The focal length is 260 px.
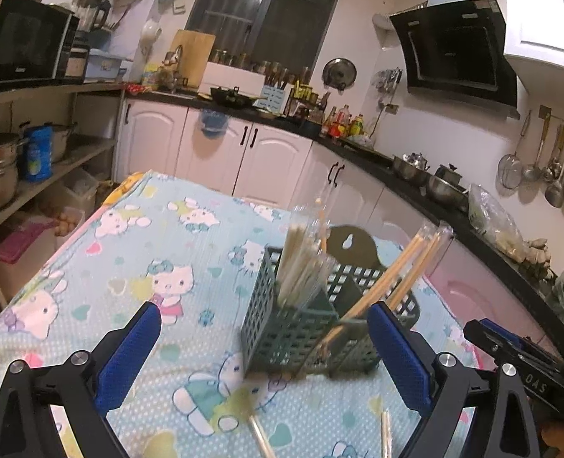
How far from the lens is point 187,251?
1.276 ft

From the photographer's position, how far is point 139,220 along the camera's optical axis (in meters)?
0.41

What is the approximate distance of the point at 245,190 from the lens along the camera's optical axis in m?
1.70

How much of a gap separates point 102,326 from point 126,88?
1.50 m

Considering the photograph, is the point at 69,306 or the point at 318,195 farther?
the point at 318,195

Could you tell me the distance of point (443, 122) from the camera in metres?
1.23

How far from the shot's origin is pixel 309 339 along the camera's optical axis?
0.23 meters

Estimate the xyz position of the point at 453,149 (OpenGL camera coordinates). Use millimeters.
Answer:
(969, 449, -1162)

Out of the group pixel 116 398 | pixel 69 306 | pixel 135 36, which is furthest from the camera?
pixel 135 36

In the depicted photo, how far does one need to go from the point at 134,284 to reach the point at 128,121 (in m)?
1.43

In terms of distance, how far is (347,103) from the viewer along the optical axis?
201.9 cm

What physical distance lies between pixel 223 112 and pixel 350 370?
58.13 inches

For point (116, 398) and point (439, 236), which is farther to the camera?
point (439, 236)

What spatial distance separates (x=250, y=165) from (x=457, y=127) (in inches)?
51.69

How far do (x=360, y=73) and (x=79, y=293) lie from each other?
2.41 meters

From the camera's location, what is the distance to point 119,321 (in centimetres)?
23.0

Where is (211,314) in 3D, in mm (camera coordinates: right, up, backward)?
(-86, -105, -297)

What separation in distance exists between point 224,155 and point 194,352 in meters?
1.46

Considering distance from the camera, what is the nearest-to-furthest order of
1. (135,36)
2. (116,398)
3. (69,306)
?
(116,398)
(69,306)
(135,36)

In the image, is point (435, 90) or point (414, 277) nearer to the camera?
point (414, 277)

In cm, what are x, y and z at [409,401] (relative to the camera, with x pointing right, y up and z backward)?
(4.3, -5.6, -6.3)

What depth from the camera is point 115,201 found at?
1.403ft

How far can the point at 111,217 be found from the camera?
0.39 metres
